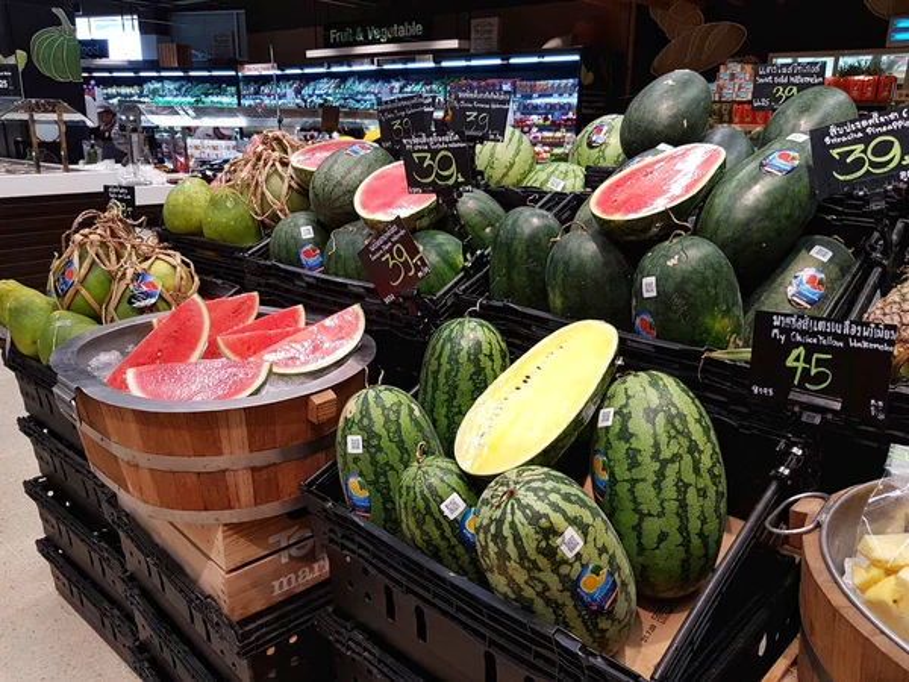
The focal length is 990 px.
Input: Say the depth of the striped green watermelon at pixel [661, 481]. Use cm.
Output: 118.3
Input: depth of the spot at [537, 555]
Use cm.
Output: 109.5
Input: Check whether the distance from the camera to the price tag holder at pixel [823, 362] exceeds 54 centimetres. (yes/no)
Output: Yes.
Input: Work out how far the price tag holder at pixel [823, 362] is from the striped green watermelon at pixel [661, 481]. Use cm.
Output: 23.6
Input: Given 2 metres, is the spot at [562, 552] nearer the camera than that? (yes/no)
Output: Yes.
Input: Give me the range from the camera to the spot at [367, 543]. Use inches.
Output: 50.9
